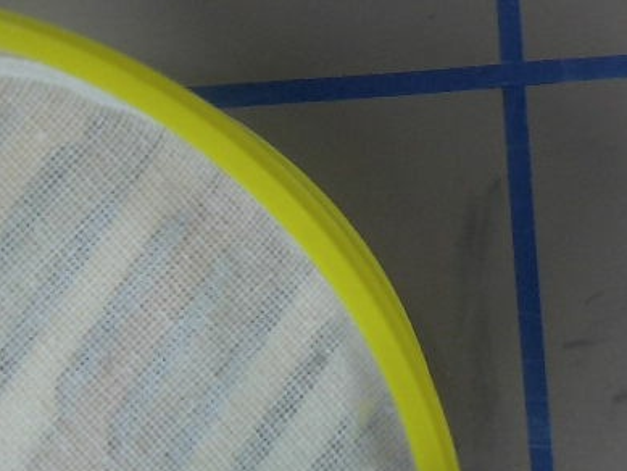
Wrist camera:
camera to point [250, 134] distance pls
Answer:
Roughly 0.148 m from the viewpoint.
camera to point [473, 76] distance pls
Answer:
Roughly 0.318 m from the viewpoint.
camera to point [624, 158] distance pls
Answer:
Roughly 0.310 m from the viewpoint.
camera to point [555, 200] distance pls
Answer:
Roughly 0.313 m from the viewpoint.
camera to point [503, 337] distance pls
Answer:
Roughly 0.312 m from the viewpoint.
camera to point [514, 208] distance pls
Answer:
Roughly 0.314 m from the viewpoint.
